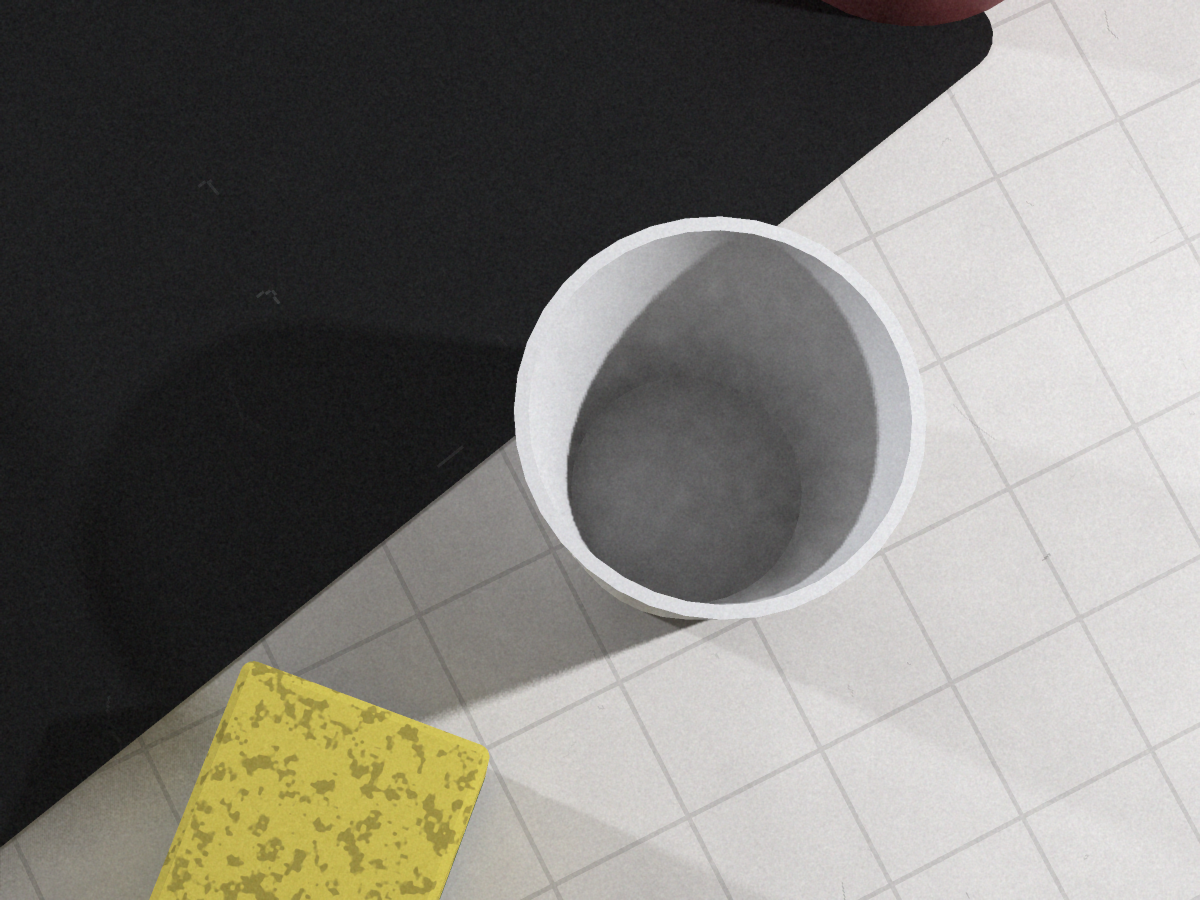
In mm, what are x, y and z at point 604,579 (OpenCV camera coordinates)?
(1, 26, 553)

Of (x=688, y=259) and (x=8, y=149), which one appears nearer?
(x=688, y=259)

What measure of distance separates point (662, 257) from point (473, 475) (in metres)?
0.085

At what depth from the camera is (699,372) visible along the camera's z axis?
0.637m

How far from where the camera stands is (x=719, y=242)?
576 millimetres

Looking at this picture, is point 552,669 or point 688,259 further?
point 552,669

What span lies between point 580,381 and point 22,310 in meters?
0.135

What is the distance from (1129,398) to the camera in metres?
0.650

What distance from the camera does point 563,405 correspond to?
0.603m

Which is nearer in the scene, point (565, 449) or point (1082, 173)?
point (565, 449)

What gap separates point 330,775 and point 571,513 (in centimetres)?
8.5

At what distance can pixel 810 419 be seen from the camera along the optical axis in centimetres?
62.2

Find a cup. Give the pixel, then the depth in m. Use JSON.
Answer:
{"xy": [719, 419], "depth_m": 0.638}

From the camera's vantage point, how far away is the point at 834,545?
58.6 cm

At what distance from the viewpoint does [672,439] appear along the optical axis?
0.637 m

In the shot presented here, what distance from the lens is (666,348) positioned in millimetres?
624

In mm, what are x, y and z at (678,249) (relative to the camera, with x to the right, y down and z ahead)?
(17, -42, 577)

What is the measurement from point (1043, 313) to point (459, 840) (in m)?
0.192
